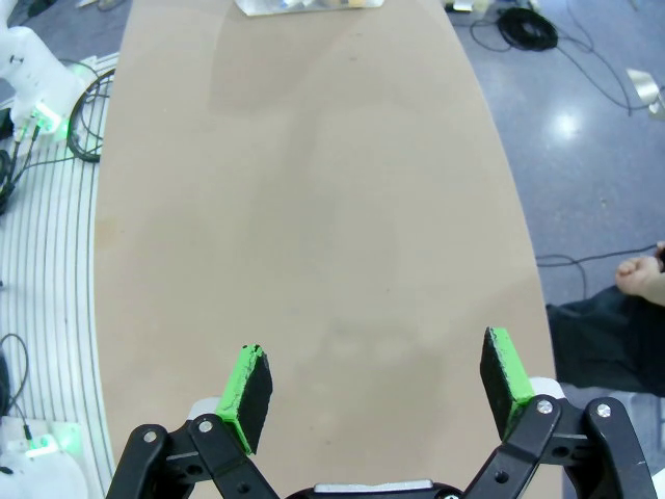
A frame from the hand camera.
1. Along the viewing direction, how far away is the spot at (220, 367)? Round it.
approximately 15 in
